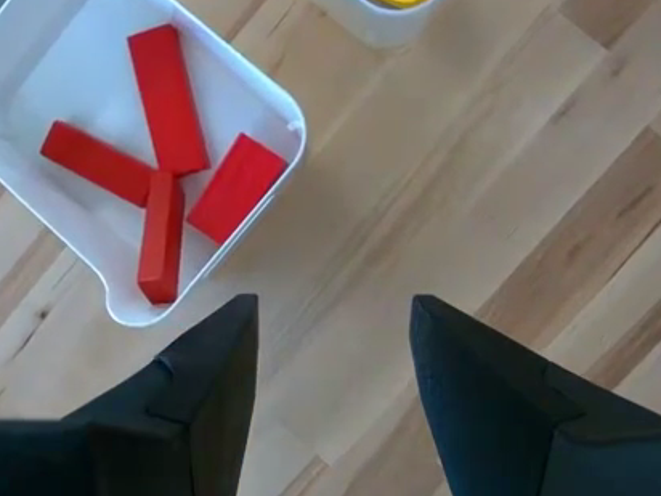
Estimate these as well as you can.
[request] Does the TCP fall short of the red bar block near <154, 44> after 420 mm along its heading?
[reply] No.
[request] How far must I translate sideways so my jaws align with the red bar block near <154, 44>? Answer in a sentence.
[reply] The lateral offset of the red bar block near <154, 44> from the gripper fingertips is 97 mm to the left.
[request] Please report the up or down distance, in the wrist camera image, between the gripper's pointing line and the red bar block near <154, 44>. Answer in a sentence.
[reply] In the eye-in-hand camera, the up/down gap between the gripper's aim and the red bar block near <154, 44> is 55 mm up.
